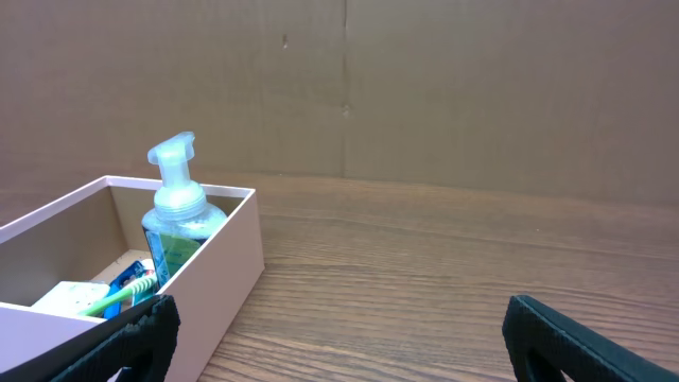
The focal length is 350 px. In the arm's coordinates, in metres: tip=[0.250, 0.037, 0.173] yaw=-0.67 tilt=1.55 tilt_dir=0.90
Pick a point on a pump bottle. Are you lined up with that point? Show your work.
Pump bottle: at (174, 212)
Going straight down, the gripper lands: below the picture
Offset right in the picture ≈ -0.139 m
Offset up in the picture ≈ 0.185 m
Picture right, in the arm's axes = (cos(yaw), sin(yaw)) = (cos(-0.67), sin(-0.67)) = (0.784, -0.621)
Picture up, in the arm's axes = (-sin(yaw), cos(yaw)) = (0.621, 0.784)
Move = offset right * picture right + offset up * picture up = -0.139 * (0.784, -0.621) + 0.185 * (0.621, 0.784) = (0.006, 0.231) m
Goal = tip + move = (0.250, 0.037) + (0.006, 0.231) = (0.256, 0.268) m
Distance to move = sqrt(0.006^2 + 0.231^2) = 0.231 m
Lined up (within 0.02 m)? 0.231 >= 0.02, so no
